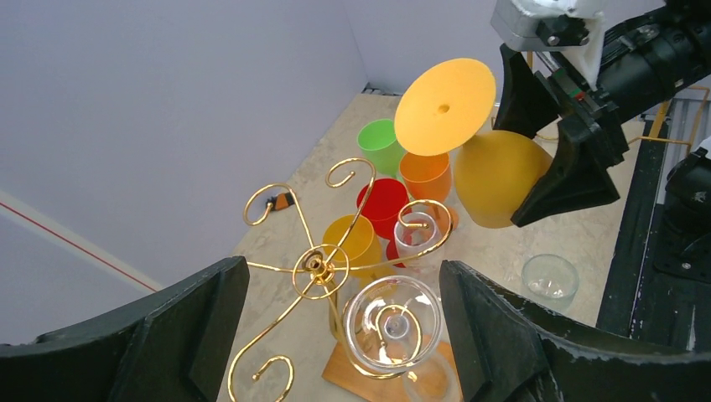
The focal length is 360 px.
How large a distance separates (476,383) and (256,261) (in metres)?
0.733

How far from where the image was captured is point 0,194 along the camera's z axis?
1.478 feet

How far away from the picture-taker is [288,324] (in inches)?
26.33

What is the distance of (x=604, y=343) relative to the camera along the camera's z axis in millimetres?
66

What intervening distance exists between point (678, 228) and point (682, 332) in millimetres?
150

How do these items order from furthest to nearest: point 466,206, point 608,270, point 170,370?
1. point 608,270
2. point 466,206
3. point 170,370

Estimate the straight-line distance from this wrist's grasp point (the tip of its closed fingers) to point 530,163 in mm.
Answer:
207

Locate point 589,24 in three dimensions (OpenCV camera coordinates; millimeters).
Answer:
(131, -103, 204)

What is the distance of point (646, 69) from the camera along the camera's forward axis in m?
0.234

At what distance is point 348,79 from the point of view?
102.3cm

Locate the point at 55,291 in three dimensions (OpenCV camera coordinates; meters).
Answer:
(-0.482, 0.138, 0.561)

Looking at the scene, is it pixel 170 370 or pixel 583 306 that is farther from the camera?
pixel 583 306

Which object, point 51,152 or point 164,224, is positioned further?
point 164,224

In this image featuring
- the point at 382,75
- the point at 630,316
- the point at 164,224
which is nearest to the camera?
the point at 630,316

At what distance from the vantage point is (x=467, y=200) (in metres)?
0.322

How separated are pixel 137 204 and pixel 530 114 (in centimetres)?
64.3

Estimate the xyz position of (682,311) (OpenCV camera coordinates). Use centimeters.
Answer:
(44.1, 14.7, 48.9)

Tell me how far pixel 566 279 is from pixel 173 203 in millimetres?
679

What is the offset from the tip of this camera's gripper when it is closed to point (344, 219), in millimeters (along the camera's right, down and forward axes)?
(-19, -1, 423)

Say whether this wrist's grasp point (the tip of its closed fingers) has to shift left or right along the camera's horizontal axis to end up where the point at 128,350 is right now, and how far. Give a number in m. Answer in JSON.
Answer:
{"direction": "left", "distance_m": 0.039}

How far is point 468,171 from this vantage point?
0.304m

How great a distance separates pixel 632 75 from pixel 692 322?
432 millimetres

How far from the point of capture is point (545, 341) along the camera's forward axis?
6.9cm

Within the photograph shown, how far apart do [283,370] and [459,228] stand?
1.333 feet

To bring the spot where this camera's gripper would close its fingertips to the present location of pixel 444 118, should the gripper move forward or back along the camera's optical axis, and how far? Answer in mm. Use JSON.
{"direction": "forward", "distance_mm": 91}

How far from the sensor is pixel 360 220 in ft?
1.850

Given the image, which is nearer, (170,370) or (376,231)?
(170,370)
